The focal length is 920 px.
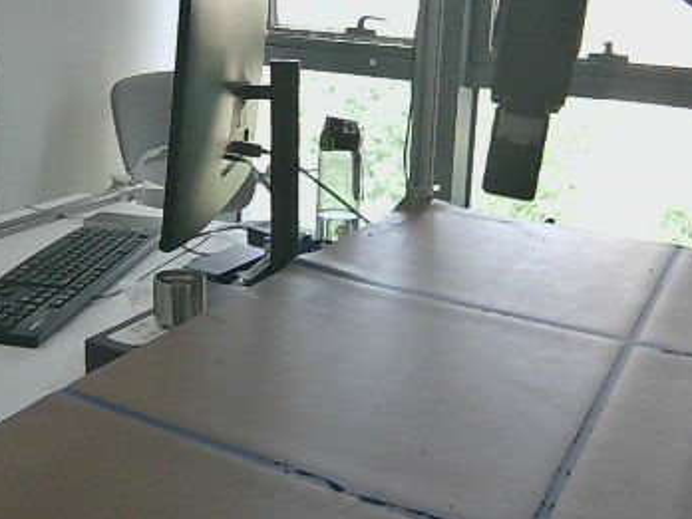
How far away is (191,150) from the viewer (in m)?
1.05

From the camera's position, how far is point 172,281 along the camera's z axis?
1013mm

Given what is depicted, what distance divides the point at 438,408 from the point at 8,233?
3.213 feet

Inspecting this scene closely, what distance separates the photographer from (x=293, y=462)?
709mm

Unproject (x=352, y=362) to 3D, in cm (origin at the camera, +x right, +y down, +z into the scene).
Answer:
(0.6, 9.7, 88.5)

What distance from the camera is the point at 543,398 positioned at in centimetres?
83.9

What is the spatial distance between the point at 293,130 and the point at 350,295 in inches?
11.83

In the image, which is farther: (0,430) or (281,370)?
(281,370)

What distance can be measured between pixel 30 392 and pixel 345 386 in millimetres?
381

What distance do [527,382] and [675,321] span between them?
263 millimetres

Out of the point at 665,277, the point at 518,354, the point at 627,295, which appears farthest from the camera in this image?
the point at 665,277

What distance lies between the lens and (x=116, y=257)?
1.39 metres

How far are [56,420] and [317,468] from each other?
0.700 feet

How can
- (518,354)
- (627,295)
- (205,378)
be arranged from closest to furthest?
1. (205,378)
2. (518,354)
3. (627,295)

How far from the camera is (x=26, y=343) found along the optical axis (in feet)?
3.63

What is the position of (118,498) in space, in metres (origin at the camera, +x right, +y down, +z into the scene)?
(-0.157, 0.164, 0.647)

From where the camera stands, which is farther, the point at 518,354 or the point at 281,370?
the point at 518,354

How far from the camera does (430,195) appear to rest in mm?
1467

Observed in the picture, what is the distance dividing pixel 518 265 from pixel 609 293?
0.12m

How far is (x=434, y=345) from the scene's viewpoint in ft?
3.06

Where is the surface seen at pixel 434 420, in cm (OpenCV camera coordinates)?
(7.3, 13.3, 78.5)

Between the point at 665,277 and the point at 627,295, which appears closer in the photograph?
the point at 627,295

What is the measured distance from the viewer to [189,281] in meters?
1.01
